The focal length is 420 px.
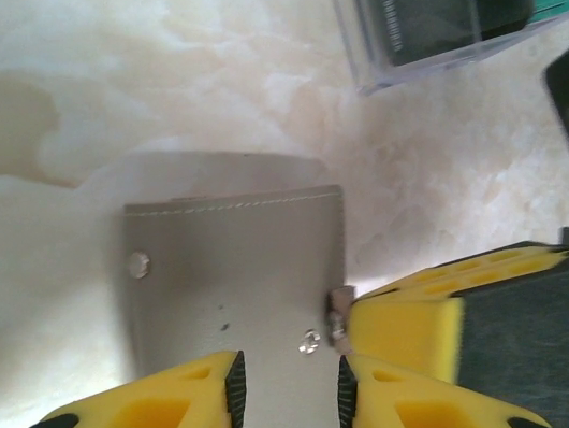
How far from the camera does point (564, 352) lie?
103mm

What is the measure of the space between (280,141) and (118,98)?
0.059m

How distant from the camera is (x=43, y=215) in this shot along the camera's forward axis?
106 millimetres

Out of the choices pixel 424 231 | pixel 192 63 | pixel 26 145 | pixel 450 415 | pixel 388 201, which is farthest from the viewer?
pixel 424 231

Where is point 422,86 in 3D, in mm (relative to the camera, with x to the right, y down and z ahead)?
(71, -65, 216)

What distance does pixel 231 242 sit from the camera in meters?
0.129

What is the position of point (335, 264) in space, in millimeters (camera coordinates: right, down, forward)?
(20, 19, 161)

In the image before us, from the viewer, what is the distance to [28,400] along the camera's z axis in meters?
0.105

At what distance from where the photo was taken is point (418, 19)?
0.171 meters

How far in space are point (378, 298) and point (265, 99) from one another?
7.8 centimetres

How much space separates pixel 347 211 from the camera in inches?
7.12

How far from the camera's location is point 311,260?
0.497 feet

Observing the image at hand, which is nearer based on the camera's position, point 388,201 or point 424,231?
point 388,201

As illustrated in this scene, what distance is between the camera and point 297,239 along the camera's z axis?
14.7cm

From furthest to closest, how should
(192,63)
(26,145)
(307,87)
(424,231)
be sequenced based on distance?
1. (424,231)
2. (307,87)
3. (192,63)
4. (26,145)

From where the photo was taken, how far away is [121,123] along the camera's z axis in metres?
0.118

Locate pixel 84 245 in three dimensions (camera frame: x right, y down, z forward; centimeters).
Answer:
(-5.3, 0.8, 11.3)

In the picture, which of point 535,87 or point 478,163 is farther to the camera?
point 535,87

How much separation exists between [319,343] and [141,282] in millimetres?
70

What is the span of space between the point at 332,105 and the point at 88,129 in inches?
3.79

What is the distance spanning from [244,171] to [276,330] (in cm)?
5.5

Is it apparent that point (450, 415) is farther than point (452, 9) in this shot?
No
